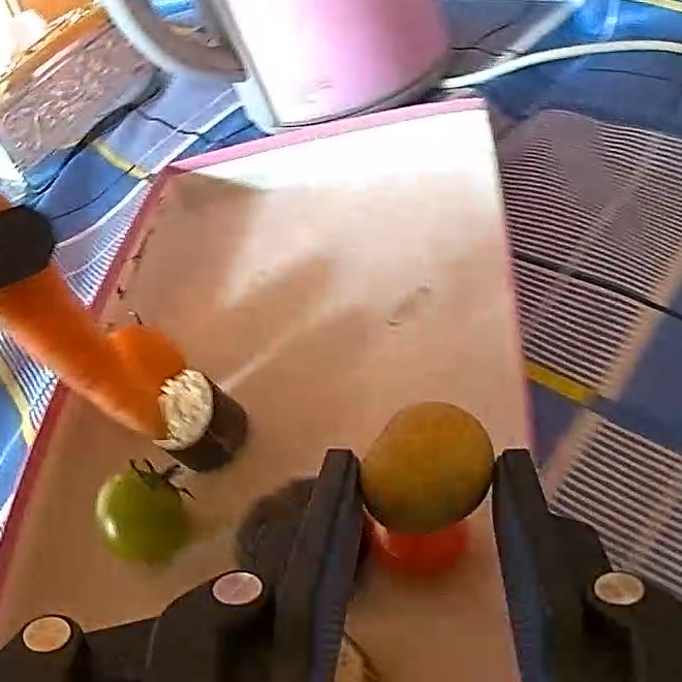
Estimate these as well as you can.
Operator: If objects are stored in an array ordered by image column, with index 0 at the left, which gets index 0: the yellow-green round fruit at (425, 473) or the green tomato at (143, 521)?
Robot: The green tomato.
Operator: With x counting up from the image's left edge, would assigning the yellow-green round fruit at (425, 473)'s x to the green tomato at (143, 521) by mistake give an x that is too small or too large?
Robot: Too large.
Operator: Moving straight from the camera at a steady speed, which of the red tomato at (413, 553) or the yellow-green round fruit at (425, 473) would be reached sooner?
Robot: The yellow-green round fruit.
